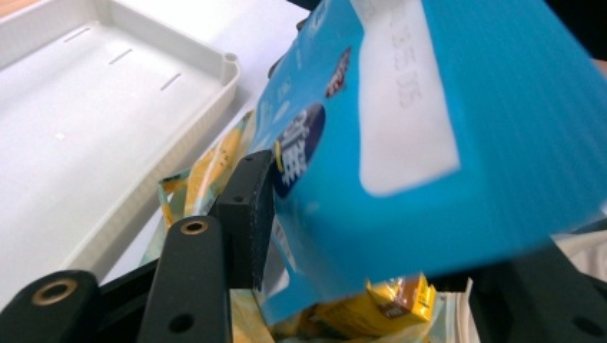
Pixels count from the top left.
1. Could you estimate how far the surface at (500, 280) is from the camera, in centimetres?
6.3 centimetres
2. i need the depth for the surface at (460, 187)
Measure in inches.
2.5 inches
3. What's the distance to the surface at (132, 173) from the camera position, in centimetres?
27.7 centimetres
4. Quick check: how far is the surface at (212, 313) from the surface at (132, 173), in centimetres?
26.7 centimetres
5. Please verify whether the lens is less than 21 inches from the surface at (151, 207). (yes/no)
yes
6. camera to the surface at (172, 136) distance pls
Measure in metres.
0.309 metres
